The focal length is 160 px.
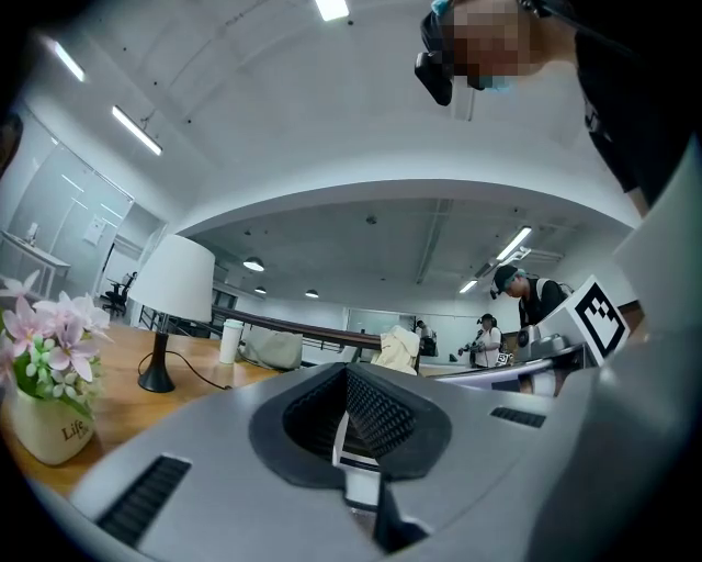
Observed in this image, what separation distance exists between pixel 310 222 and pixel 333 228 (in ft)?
1.840

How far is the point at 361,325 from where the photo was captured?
18.927ft

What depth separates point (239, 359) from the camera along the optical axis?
690 mm

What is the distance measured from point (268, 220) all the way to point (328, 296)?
335.0 centimetres

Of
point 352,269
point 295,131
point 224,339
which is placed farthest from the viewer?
point 352,269

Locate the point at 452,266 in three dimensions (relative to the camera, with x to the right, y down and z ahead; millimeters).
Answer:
(3125, -464, 4477)

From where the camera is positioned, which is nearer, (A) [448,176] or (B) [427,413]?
(B) [427,413]

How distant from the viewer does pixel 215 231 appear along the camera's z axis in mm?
3996

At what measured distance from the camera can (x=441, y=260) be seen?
4.354 metres

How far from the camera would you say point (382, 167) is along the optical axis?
126.8cm

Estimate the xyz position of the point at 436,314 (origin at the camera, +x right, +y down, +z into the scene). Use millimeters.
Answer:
(3164, 1188, 5501)

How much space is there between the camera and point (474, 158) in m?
1.068

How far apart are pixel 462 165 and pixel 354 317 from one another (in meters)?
5.366

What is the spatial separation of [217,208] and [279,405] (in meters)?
2.876

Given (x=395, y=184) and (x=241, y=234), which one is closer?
(x=395, y=184)

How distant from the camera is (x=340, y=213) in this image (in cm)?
334.2

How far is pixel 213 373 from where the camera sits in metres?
0.429
